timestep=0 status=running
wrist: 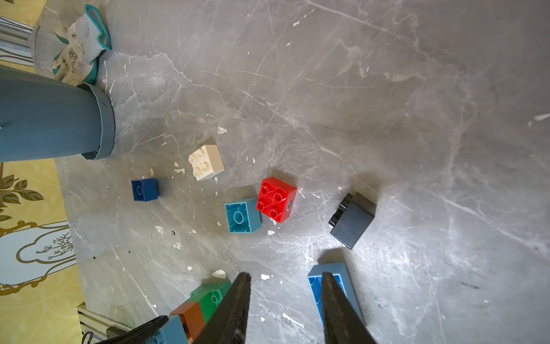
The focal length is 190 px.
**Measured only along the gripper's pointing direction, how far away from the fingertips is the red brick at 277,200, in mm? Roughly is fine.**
95 mm

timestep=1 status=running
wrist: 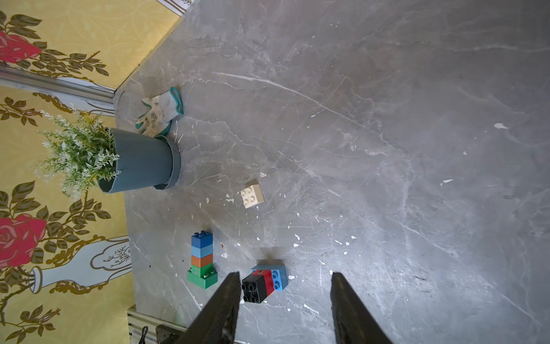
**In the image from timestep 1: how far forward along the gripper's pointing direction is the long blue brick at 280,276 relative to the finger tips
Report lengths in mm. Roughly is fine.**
154 mm

